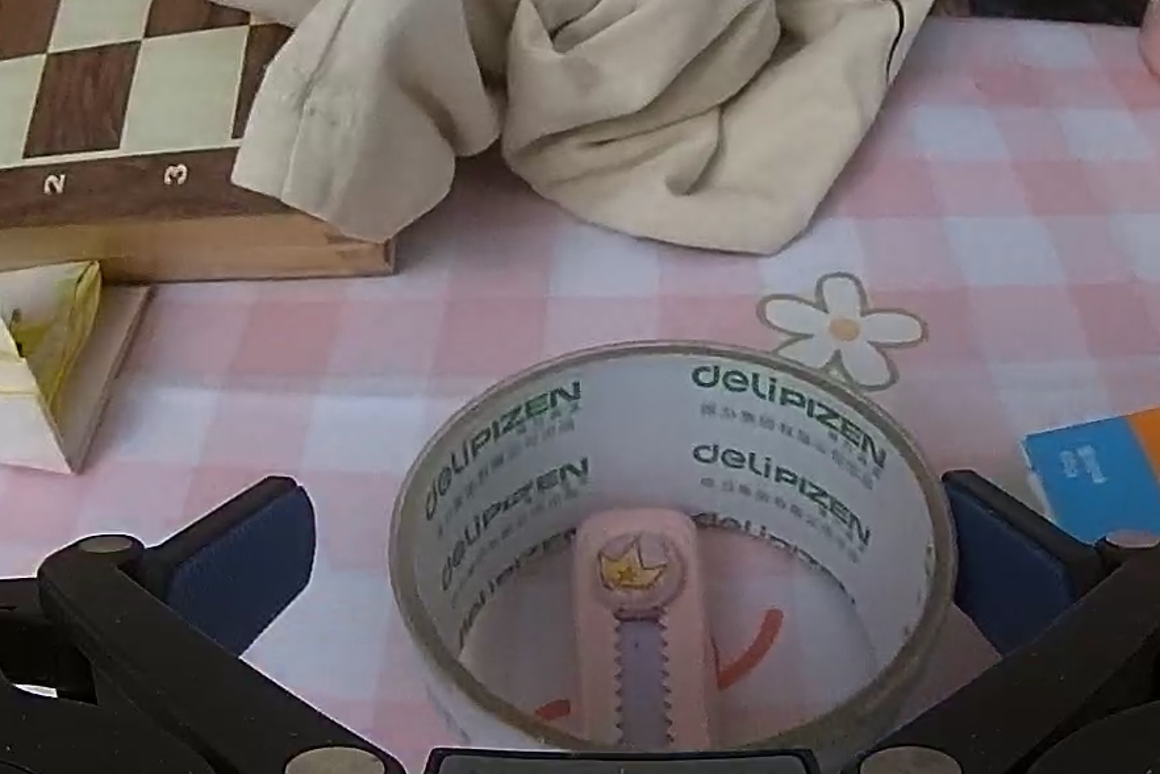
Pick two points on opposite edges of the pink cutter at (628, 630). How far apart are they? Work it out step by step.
Actual span: about 2.3 cm
Edges: (575, 632), (708, 628)
Span in the image = sqrt((708 - 575)^2 + (632 - 628)^2) = 133 px
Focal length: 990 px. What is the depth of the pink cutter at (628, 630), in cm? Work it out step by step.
Depth = focal length * actual span / span in the image = 990 * 2.3 / 133 = 17.1 cm
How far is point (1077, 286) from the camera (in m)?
0.237
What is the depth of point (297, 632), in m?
0.176
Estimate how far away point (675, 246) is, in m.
0.253
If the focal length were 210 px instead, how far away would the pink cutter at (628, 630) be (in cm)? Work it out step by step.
Depth = focal length * actual span / span in the image = 210 * 2.3 / 133 = 3.6 cm
